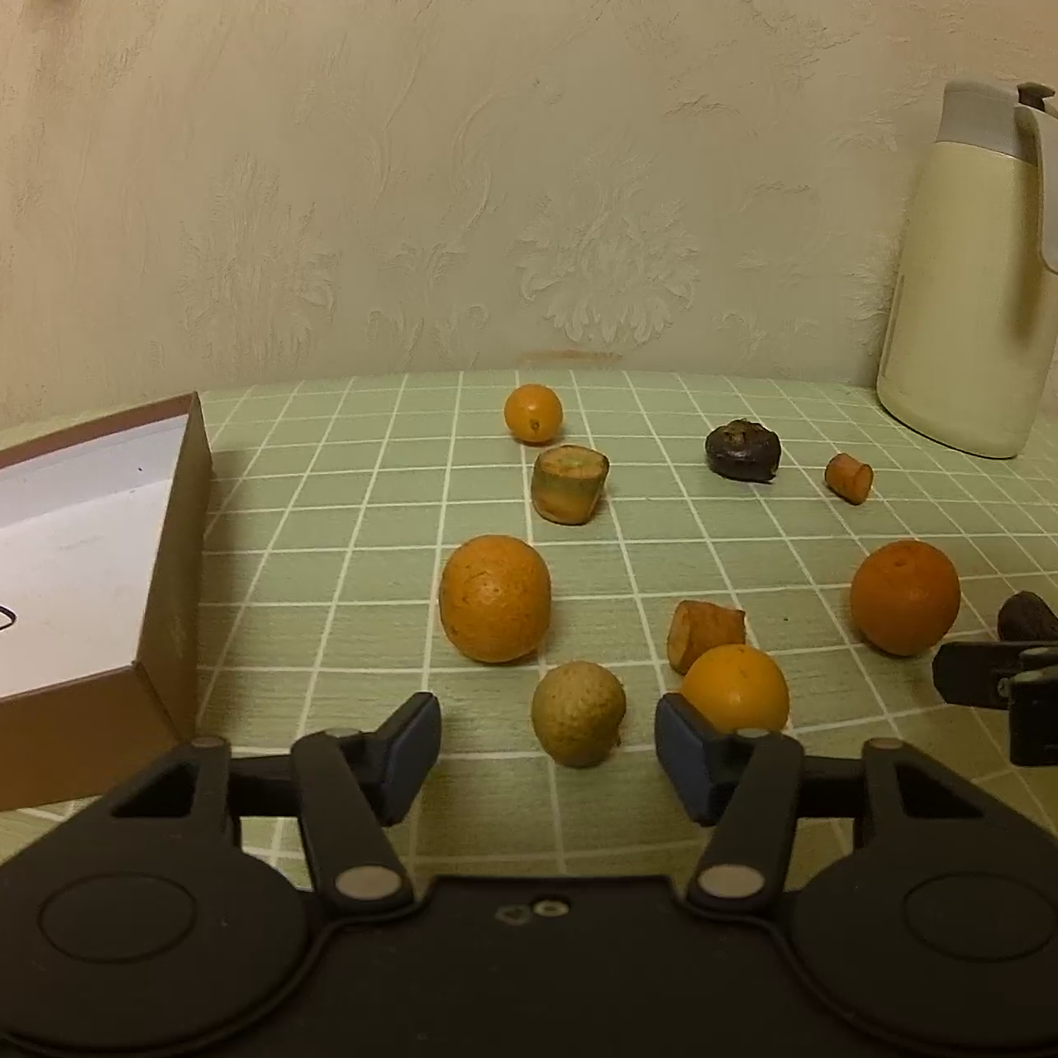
| pixel of the small greenish-brown fruit | (578, 713) |
| short brownish chunk pixel | (706, 633) |
| pixel of the worktop | (733, 513) |
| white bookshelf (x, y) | White bookshelf not found |
